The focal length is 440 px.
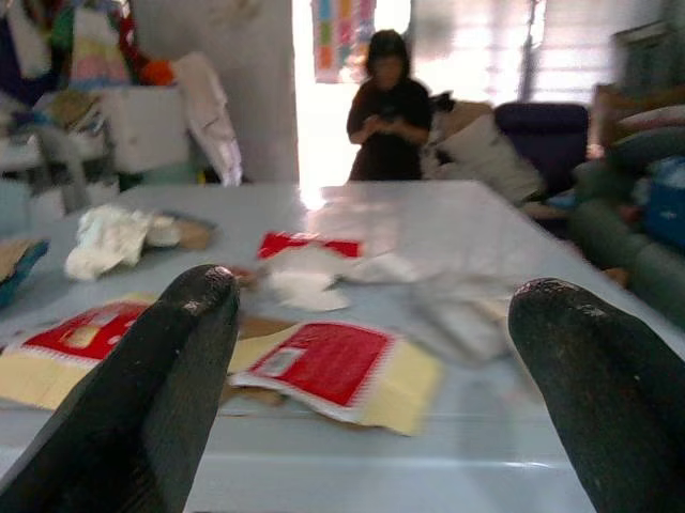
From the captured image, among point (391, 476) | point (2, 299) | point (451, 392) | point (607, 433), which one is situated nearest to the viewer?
point (607, 433)

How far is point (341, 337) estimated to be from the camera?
1.062 feet

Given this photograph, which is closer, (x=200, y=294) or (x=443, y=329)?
(x=200, y=294)

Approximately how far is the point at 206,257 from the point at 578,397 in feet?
1.655

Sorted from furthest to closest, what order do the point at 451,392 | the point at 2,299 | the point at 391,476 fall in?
the point at 2,299 → the point at 451,392 → the point at 391,476

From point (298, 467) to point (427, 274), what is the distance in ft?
0.916

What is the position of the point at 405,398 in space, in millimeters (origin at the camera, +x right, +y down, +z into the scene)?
(37, 88, 272)

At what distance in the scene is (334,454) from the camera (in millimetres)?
237

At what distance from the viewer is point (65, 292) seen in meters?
0.436

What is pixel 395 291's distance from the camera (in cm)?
42.8

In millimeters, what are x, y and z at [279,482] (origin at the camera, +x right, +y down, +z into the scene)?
(-36, 123, 236)

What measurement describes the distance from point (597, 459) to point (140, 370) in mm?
75

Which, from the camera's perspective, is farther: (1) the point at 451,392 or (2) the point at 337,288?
(2) the point at 337,288

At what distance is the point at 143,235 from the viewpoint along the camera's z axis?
0.491 metres

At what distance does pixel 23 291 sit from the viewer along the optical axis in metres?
0.438

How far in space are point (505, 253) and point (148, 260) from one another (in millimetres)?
434

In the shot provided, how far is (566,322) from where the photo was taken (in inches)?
3.21

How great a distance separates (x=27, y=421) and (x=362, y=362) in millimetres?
208

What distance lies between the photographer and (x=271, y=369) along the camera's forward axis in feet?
0.960

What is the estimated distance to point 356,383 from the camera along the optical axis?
0.911 ft

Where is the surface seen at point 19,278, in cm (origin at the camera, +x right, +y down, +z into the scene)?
(-30.9, 2.0, 41.0)

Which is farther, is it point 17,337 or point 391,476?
point 17,337

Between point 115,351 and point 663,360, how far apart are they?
0.085 meters
